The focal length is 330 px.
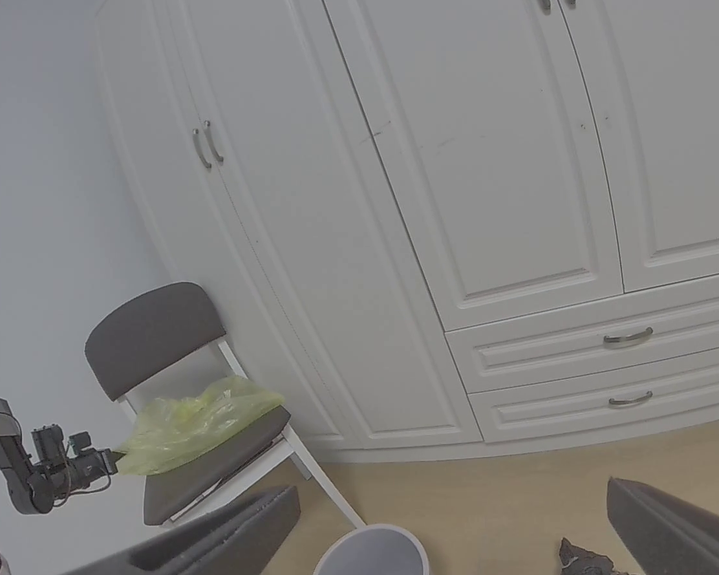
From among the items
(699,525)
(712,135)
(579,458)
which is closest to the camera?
(699,525)

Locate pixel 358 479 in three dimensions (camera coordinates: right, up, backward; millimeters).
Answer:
(-27, -628, -1013)

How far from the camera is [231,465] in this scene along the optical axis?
0.628m

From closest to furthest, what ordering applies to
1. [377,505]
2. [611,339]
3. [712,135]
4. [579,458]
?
[712,135] → [611,339] → [579,458] → [377,505]

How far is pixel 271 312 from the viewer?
0.923 metres

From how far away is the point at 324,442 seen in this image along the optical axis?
3.551ft

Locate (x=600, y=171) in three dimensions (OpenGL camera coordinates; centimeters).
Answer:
(41.0, 21.9, -47.7)

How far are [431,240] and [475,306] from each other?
0.552 feet

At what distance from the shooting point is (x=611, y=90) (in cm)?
42.0

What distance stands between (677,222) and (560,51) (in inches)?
14.88

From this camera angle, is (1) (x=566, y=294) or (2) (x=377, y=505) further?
(2) (x=377, y=505)

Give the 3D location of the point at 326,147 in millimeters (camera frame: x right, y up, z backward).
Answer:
(-75, 285, -681)

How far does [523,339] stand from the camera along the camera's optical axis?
0.656 m

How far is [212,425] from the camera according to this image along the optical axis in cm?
68.7

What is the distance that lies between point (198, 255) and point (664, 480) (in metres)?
1.350

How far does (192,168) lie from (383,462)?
1034mm

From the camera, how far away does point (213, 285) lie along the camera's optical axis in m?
0.978

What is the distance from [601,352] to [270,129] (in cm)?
87.2

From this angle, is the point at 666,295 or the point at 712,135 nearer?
the point at 712,135

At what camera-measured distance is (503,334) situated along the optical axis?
0.671m

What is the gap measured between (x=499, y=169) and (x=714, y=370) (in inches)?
26.88

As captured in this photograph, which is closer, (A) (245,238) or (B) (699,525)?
(B) (699,525)

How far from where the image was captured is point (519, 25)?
44.8cm
